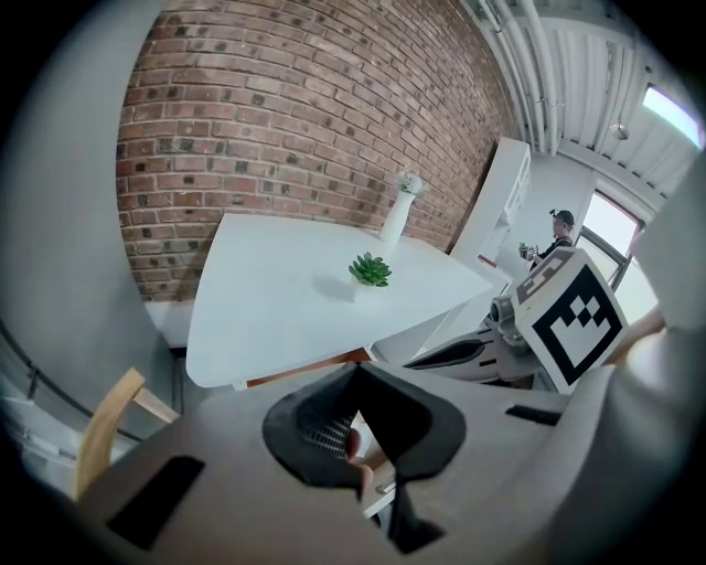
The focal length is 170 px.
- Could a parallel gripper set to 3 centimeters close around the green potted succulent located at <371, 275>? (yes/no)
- No
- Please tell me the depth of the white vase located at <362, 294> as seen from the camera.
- The depth is 28.3 centimeters.
